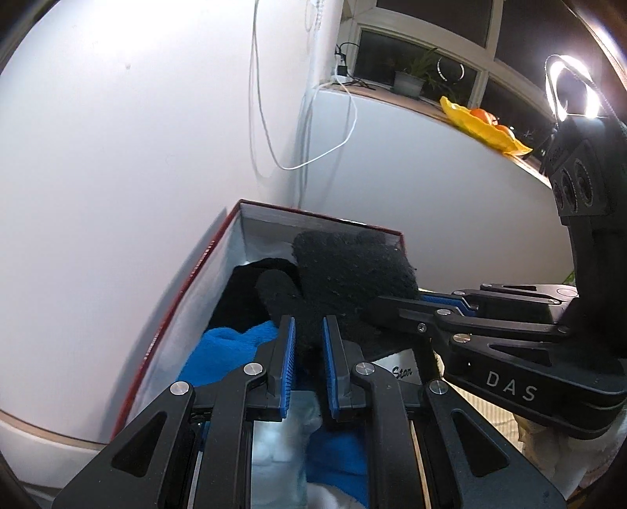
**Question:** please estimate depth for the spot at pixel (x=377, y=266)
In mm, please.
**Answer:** I'd estimate 144 mm.

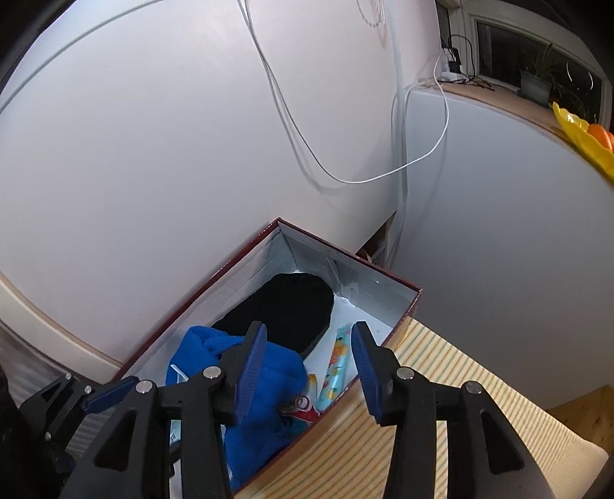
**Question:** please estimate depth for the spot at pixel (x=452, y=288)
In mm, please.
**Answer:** I'd estimate 575 mm.

